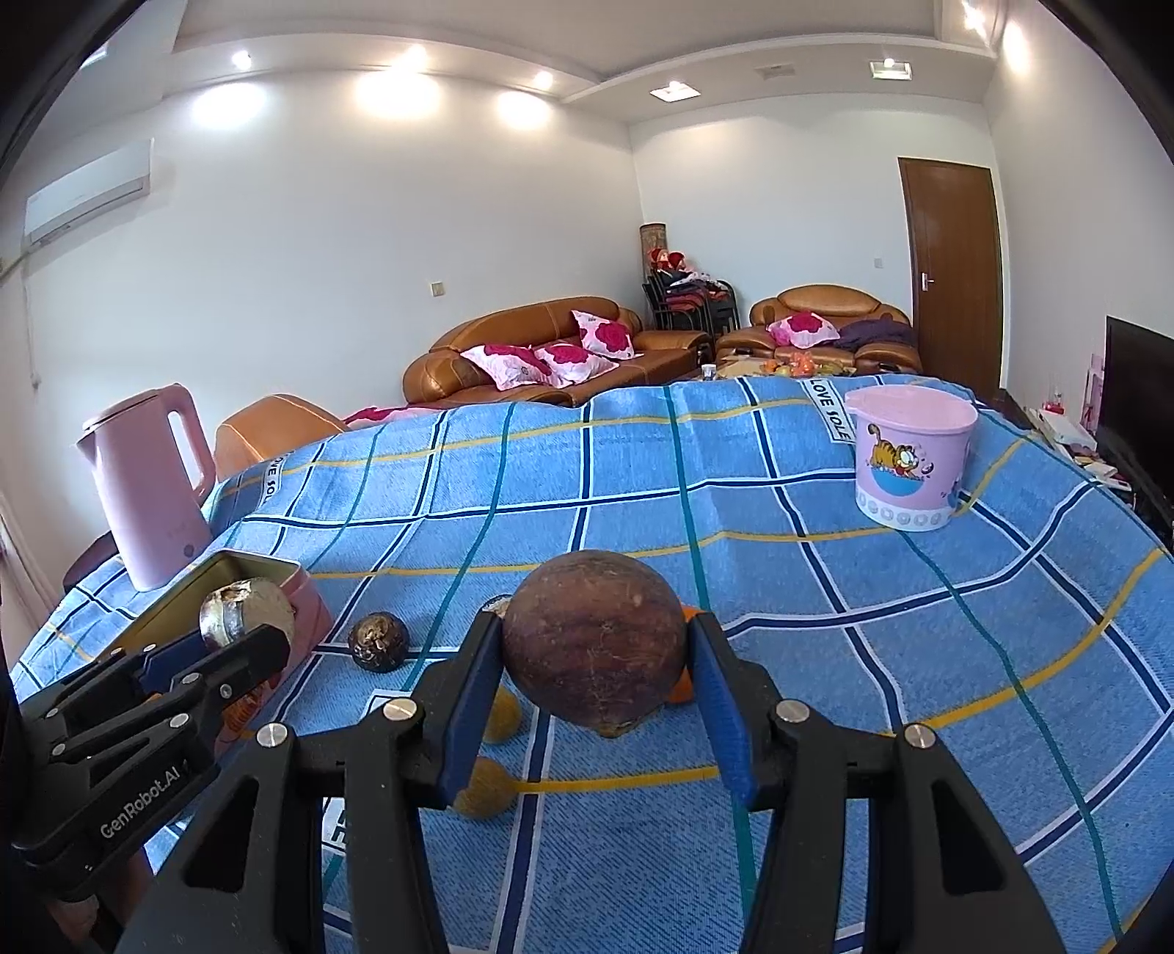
Can you measure the blue checked cloth @ (446,511) to the pink cartoon bucket @ (910,432) in mm? A rough figure will do. Reply in plain English.
=> About 360 millimeters apart.
how wide would u say the round brown fruit @ (593,634) is
Answer in mm. A rough figure will do. Reply in plain English.
=> I'd put it at 46 millimeters.
At what distance from the camera does the round brown fruit @ (593,634) appear in mm? A rough figure will do. Reply in plain English.
=> About 101 millimeters from the camera.
